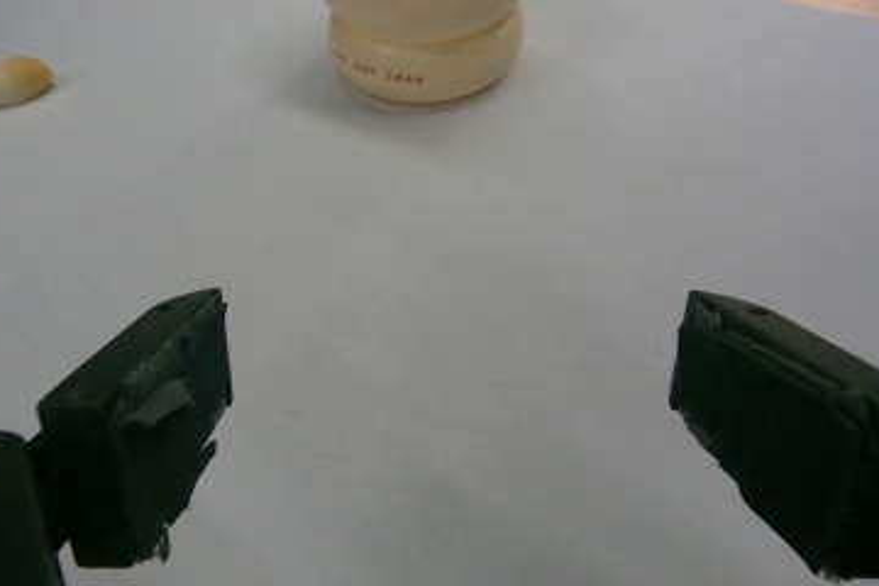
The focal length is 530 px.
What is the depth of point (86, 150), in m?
0.269
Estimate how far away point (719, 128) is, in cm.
24.7
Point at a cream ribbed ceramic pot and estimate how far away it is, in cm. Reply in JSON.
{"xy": [423, 52], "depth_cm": 24.3}
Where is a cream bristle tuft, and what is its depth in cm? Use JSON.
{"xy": [13, 79], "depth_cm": 28.8}
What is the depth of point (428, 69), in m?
0.247
